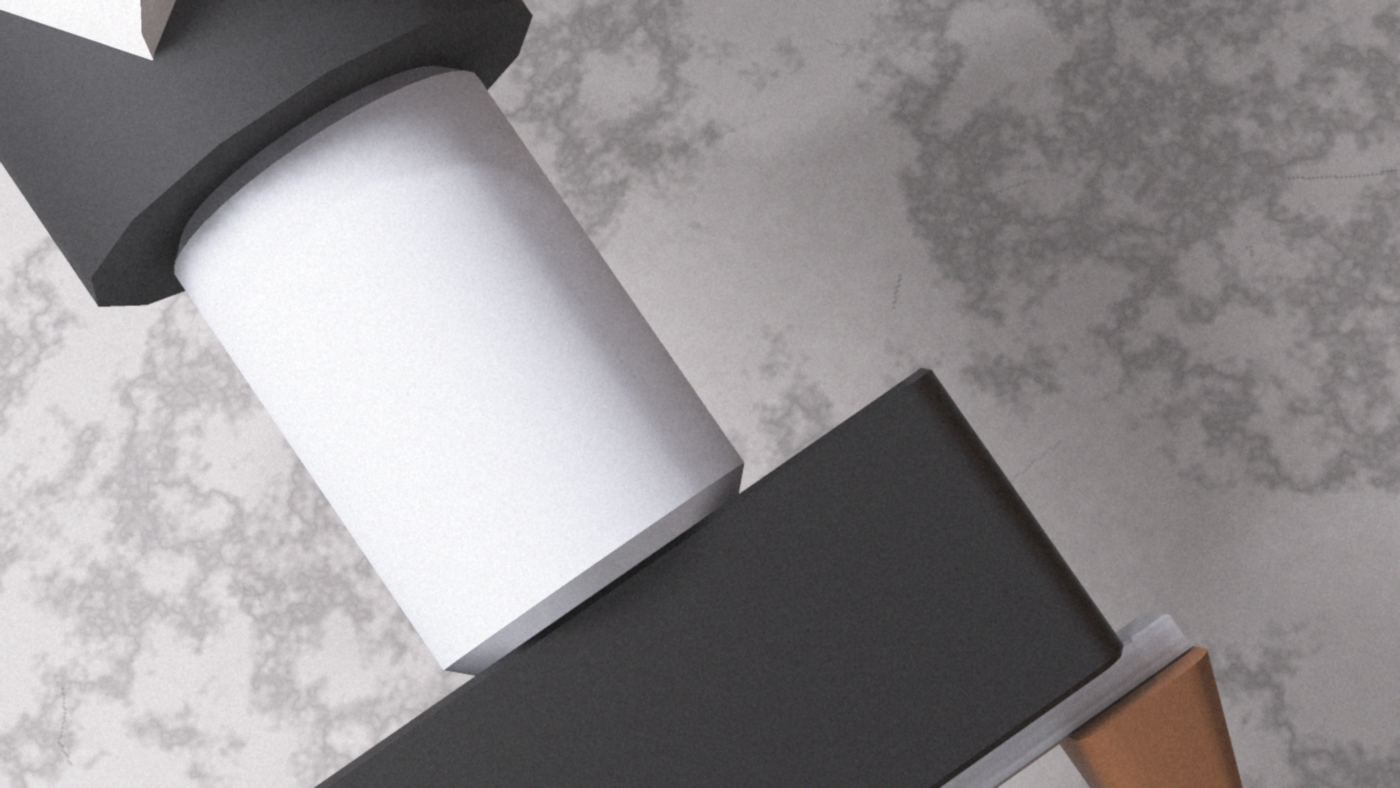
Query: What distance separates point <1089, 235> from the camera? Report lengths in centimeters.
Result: 44.4 centimeters
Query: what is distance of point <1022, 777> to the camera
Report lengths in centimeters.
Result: 41.3 centimeters
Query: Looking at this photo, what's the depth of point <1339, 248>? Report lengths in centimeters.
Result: 43.5 centimeters
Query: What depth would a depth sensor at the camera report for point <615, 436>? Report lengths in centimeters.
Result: 27.2 centimeters
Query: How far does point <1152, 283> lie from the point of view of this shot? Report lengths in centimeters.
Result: 43.9 centimeters
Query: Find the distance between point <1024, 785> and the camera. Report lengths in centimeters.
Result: 41.3 centimeters
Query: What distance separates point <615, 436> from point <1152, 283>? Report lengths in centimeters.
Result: 19.7 centimeters
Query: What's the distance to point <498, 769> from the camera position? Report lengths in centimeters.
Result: 27.3 centimeters
